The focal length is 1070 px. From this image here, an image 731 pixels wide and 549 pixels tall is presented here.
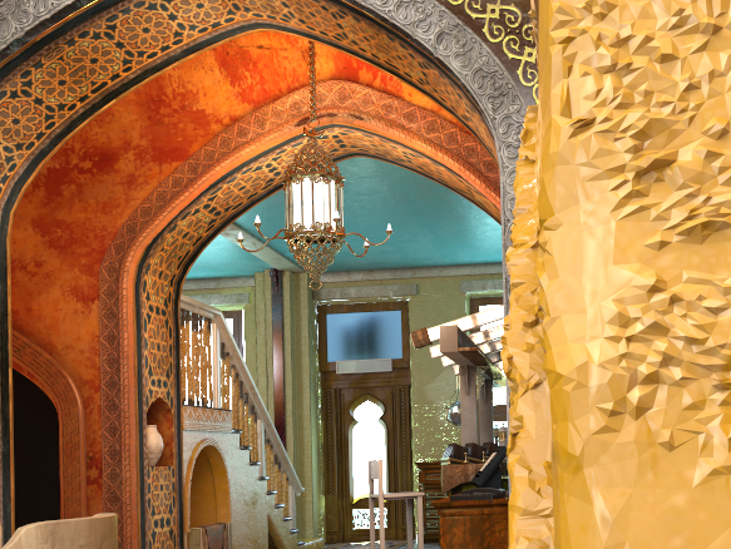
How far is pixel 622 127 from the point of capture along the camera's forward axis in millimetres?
452

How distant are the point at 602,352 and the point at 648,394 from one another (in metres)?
0.03

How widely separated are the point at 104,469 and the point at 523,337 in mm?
9759

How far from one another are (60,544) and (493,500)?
3.62 metres

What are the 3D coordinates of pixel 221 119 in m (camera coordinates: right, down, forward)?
(-1.29, -1.35, 10.25)

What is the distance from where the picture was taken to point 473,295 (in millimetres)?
17536

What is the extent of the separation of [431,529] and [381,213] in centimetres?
540

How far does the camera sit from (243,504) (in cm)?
1277

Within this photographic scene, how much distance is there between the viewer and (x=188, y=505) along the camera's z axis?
11.0m

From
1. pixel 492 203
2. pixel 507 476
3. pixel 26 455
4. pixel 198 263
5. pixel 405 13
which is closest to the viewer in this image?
pixel 405 13

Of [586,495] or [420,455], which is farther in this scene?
[420,455]

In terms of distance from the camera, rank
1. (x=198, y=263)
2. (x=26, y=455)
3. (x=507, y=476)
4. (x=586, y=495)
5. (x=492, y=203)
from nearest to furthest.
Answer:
1. (x=586, y=495)
2. (x=492, y=203)
3. (x=26, y=455)
4. (x=507, y=476)
5. (x=198, y=263)

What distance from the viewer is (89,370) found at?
33.3 feet

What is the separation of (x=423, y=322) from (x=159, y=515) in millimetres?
7876

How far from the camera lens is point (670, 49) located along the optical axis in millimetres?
453

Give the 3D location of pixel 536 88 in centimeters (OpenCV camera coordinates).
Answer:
(99, -109, 645)

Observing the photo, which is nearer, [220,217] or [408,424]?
[220,217]

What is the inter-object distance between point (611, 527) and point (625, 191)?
5.6 inches

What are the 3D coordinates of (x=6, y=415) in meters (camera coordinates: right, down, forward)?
(-2.47, 1.01, 7.92)

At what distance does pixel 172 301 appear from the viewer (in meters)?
11.1

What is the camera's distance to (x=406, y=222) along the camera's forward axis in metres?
14.4

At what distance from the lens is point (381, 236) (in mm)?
15232

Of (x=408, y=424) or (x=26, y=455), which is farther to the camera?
(x=408, y=424)
